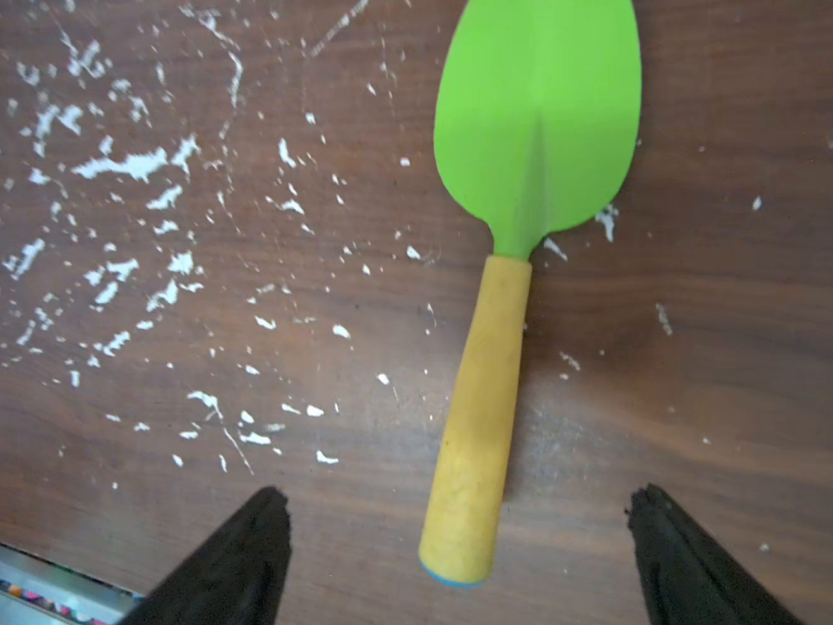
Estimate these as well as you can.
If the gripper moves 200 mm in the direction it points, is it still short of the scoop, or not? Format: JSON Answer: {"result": false}
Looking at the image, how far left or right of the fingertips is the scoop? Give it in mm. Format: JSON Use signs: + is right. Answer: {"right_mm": 30}
